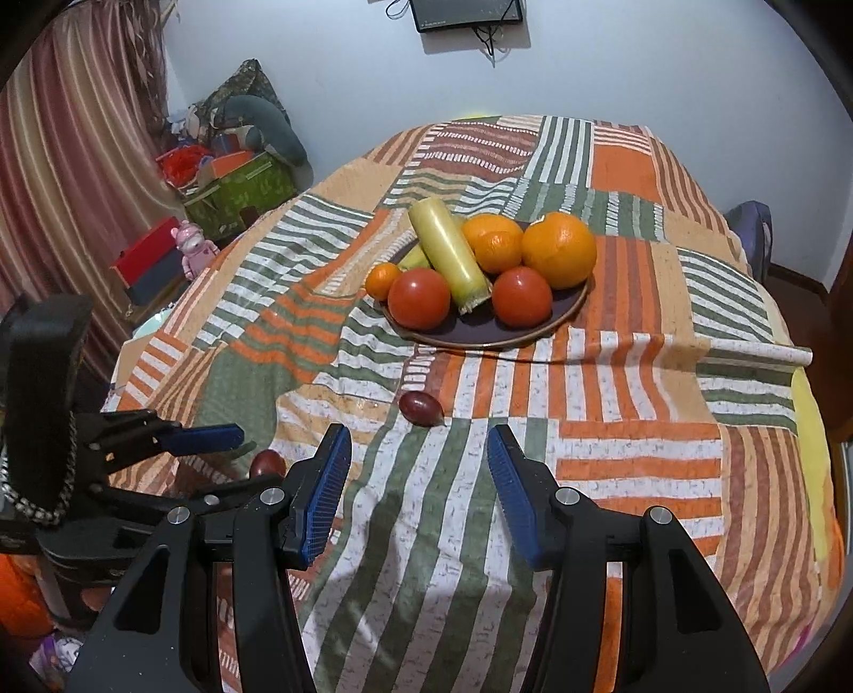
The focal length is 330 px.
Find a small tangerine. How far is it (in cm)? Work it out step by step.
Position in the image: (383, 280)
Edges: (371, 297), (390, 262)
Span in pixels = √((390 - 371)² + (297 - 262)²) = 40 px
Physical span ≈ 3.4 cm
Distance = focal length · physical span / span in pixels = 330 · 3.4 / 40 = 28.1 cm
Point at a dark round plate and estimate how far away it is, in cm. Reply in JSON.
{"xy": [565, 315], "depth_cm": 22.7}
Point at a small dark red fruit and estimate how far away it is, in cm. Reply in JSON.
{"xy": [268, 462], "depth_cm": 18.2}
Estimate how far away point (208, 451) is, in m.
0.17
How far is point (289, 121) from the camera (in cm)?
125.2
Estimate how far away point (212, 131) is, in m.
1.14
